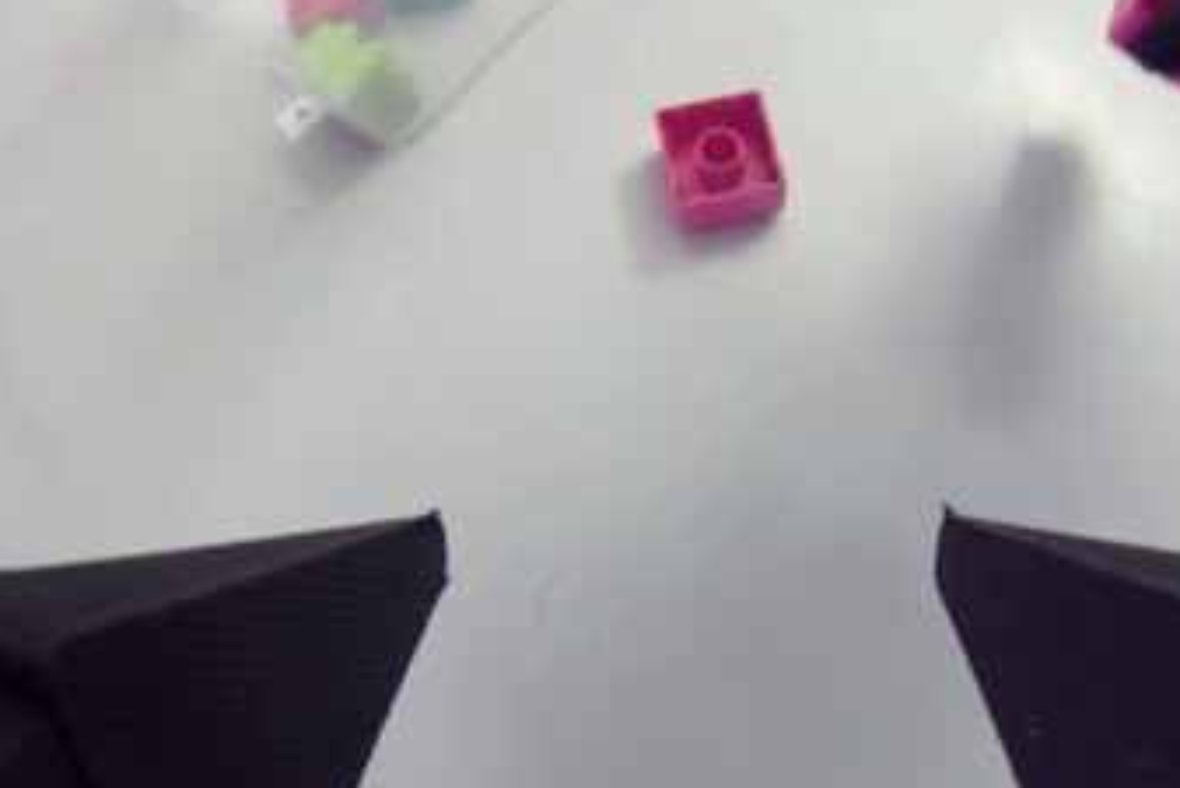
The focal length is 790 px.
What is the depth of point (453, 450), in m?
0.227
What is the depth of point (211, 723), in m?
0.054
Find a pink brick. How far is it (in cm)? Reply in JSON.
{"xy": [716, 145], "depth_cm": 22.3}
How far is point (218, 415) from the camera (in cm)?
23.6
